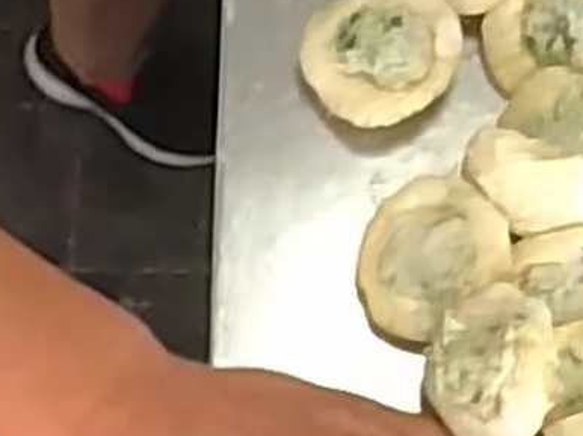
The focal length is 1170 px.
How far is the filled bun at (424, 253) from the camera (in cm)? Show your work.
Opposite edges: (365, 315), (490, 203)
Real size ≈ 5.8 cm
Size in pixels = sqrt((490 - 365)^2 + (315 - 203)^2) = 168 px
Distance from the camera = focal length * real size / size in pixels = 1170 * 5.8 / 168 = 40.4 cm
